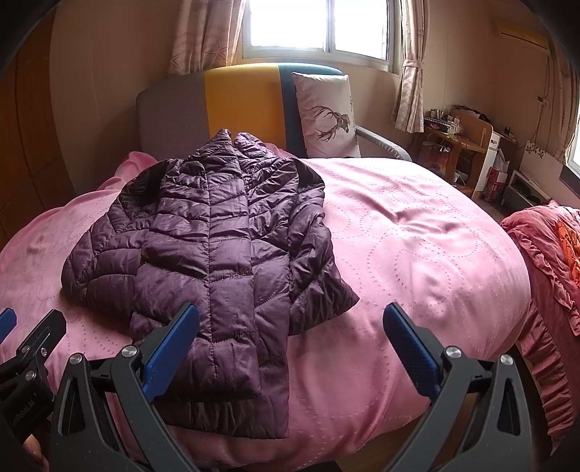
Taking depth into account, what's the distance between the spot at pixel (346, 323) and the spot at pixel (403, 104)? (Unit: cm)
171.1cm
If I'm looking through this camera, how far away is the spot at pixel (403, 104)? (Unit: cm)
126.0cm
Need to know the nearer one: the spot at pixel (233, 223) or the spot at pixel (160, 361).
the spot at pixel (160, 361)
